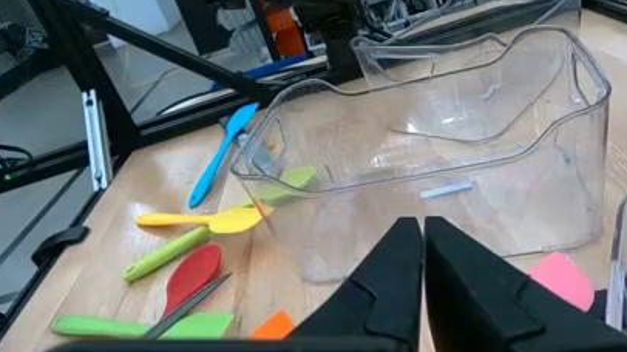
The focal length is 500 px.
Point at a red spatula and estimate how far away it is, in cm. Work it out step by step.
Pixel: (196, 272)
Edge pixels: (166, 293), (221, 251)
Size in the image = √((221 - 166)² + (293 - 251)²) = 69 px
Real size ≈ 5.4 cm
Depth = focal length · real size / size in the image = 500 · 5.4 / 69 = 39.1 cm
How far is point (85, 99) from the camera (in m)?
0.704
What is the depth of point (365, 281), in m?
0.073
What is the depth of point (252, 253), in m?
0.439
